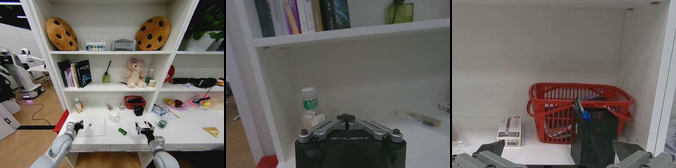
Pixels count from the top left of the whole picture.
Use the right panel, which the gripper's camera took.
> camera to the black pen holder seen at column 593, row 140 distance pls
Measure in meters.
0.434
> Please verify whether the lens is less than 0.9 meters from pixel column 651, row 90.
yep
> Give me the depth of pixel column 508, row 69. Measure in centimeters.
66.4
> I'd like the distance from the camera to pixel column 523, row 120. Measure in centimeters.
67.7
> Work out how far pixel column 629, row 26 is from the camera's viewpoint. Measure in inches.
24.7
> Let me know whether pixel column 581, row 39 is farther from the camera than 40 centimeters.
yep
